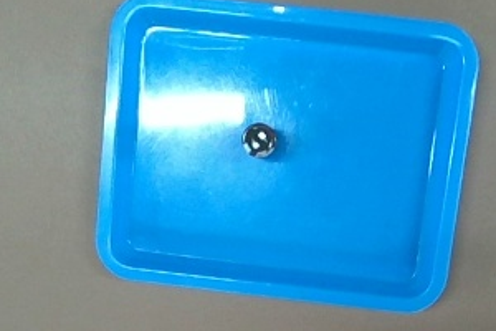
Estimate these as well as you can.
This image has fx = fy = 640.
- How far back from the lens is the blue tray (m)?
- About 0.615 metres.
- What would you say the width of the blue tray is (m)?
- I'd estimate 0.334 metres.
